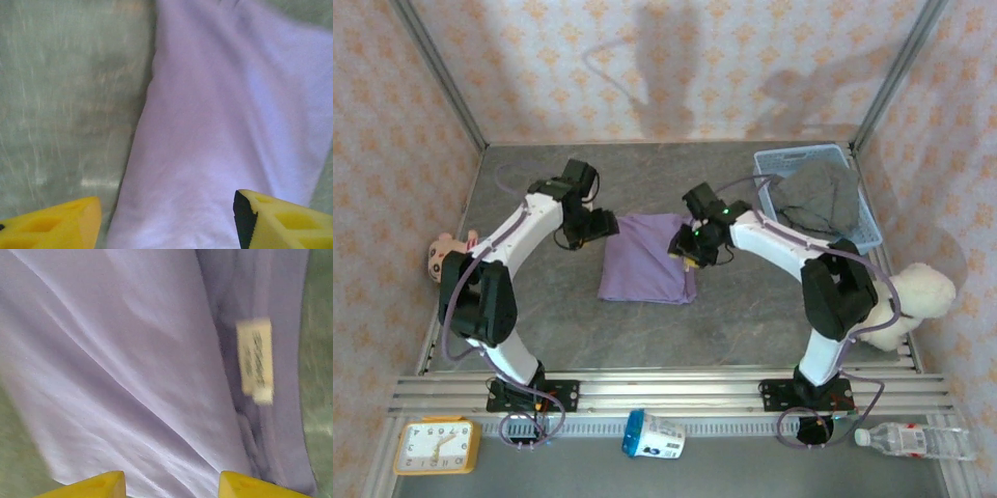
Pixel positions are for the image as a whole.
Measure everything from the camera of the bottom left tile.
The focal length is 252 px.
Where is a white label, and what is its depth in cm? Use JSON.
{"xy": [254, 362], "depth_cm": 13.5}
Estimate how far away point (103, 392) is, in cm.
17.6
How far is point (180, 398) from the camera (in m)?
0.131
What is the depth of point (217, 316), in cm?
13.7
